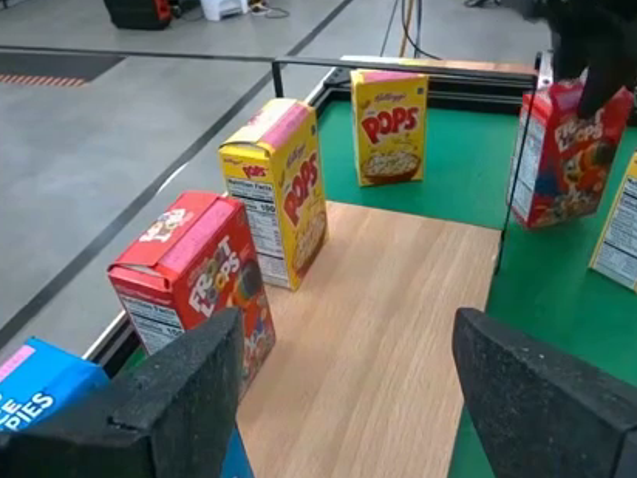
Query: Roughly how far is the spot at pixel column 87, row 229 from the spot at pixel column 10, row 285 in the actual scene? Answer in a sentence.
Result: In the real scene, the spot at pixel column 87, row 229 and the spot at pixel column 10, row 285 are separated by 0.4 m, point to point.
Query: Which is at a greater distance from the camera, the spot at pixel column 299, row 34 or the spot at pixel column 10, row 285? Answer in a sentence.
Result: Seen from the camera, of the spot at pixel column 299, row 34 and the spot at pixel column 10, row 285 the further one is the spot at pixel column 299, row 34.
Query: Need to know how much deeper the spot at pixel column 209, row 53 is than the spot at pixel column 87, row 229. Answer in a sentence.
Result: The range offset of the spot at pixel column 209, row 53 beyond the spot at pixel column 87, row 229 is 1.4 m.
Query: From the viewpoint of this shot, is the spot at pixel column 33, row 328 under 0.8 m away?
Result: no
